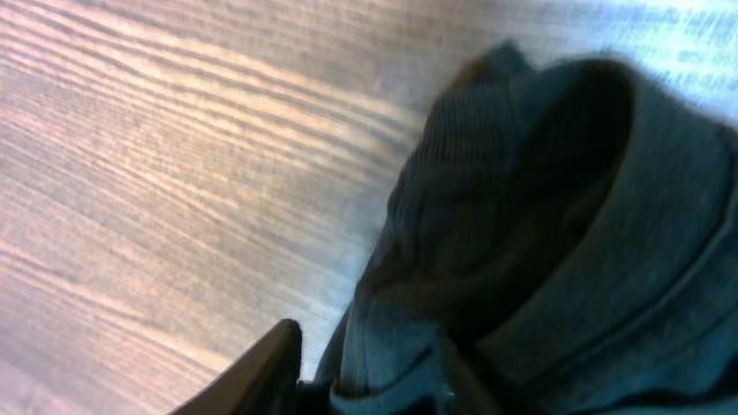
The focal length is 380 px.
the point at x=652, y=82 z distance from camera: 11.3 centimeters
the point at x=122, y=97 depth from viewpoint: 18.0 centimeters
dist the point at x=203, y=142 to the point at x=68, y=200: 11.0 centimeters
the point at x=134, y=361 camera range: 24.1 centimeters
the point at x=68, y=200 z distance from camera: 21.5 centimeters
